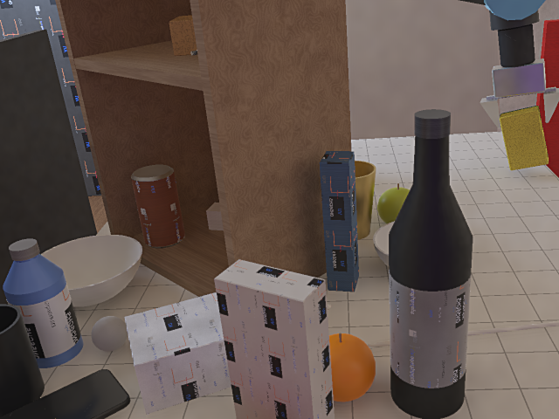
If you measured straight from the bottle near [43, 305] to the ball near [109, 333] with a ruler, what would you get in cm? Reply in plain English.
The actual distance between the bottle near [43, 305] and the ball near [109, 333] is close to 8.2 centimeters.
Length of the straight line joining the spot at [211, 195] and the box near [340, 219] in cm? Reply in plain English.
The 3D distance between the spot at [211, 195] and the box near [340, 219] comes to 39.2 centimeters.
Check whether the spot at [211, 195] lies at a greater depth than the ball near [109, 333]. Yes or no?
Yes.
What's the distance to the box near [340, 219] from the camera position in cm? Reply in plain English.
The box near [340, 219] is at a depth of 74.5 centimeters.
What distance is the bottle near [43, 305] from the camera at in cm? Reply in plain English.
Along the camera's viewing axis, the bottle near [43, 305] is 67.0 centimeters out.
